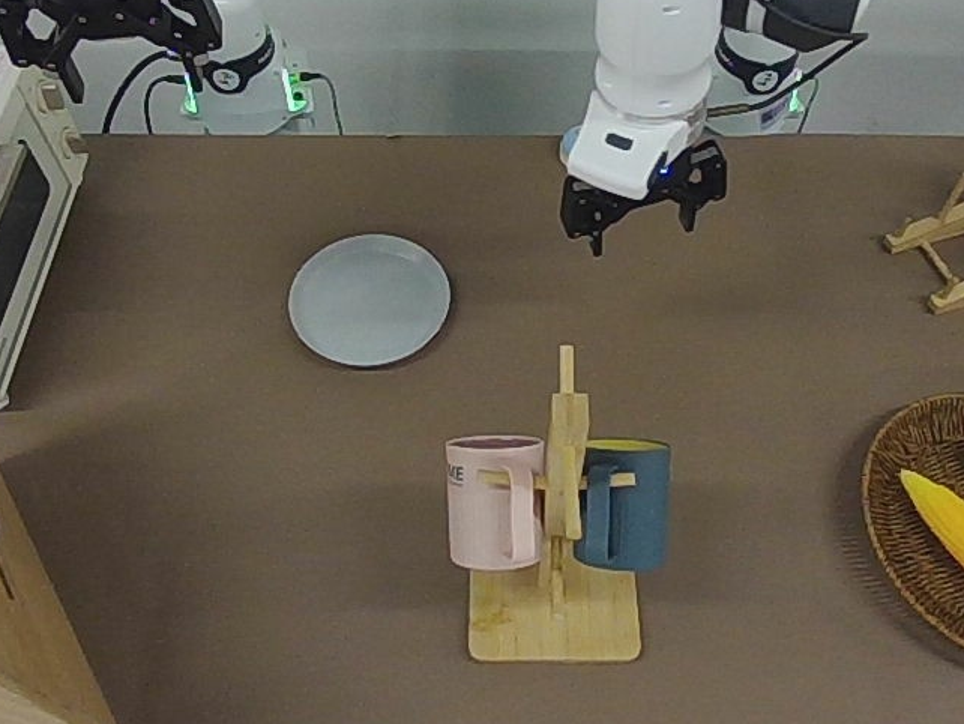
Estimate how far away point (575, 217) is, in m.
0.825
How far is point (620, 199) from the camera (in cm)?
82.3
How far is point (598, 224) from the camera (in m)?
0.847
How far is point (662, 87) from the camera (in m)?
0.674
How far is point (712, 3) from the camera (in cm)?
63.3
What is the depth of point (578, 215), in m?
0.827
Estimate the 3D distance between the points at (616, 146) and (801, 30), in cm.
15.5
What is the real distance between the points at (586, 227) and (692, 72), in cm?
21.5
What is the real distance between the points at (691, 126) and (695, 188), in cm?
15.1
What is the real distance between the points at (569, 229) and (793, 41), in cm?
25.9
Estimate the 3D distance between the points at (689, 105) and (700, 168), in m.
0.140
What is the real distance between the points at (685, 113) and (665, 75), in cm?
5.0
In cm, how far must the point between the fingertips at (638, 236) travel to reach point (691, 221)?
5.3
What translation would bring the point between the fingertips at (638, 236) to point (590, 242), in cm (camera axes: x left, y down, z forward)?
5.0, 0.8, -2.5
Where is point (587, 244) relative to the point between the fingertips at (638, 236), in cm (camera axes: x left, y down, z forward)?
5.3, 0.9, -2.6
